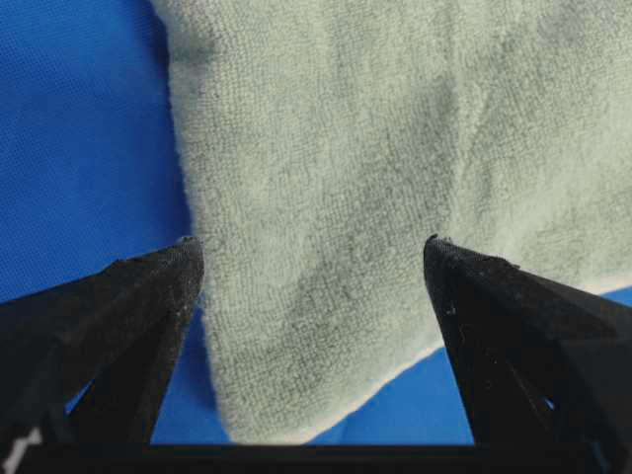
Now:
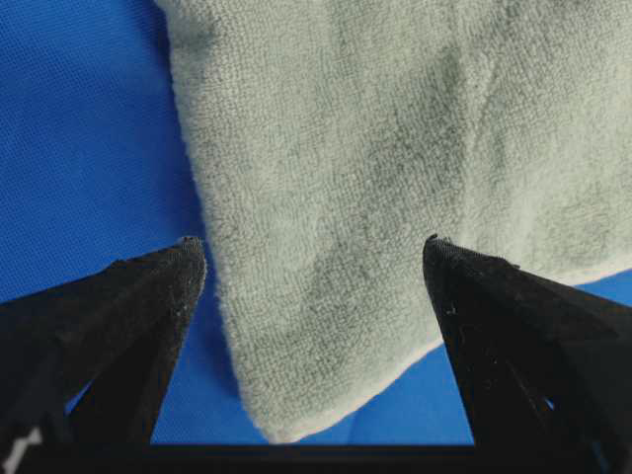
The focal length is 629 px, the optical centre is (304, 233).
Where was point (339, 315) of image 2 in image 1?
[319, 334]
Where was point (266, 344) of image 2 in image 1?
[245, 358]
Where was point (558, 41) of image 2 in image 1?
[550, 76]
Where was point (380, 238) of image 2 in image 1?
[365, 260]
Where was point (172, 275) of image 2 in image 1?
on the gripper
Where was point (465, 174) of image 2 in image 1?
[452, 201]
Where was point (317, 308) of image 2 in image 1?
[298, 326]
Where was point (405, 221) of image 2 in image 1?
[390, 245]
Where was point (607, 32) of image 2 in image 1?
[599, 68]
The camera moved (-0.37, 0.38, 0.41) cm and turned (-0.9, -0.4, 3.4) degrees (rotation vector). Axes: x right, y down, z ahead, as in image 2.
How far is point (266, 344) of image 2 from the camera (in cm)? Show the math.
Match in image 1: (245, 358)
Lens distortion: small
Without the rotation = (245, 358) rotated by (0.9, 0.4, -3.4) degrees = (257, 351)
Disparity in x = 257 - 266 = -9 px, too small to triangulate
Estimated depth ≈ 25.4 cm
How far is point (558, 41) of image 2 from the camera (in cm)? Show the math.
Match in image 1: (550, 76)
Lens distortion: small
Without the rotation = (550, 76) rotated by (0.9, 0.4, -3.4) degrees = (546, 50)
Disparity in x = 546 - 558 = -12 px
Pixels from centre = 546 - 304 = 242 px
Depth = (focal length × move right - pixels from centre × move ahead) / disparity = (629 × (-0.37) - 242 × 0.41) / (-12) = (-232.73 - 99.22) / (-12) = -331.95 / (-12) = 27.7 cm
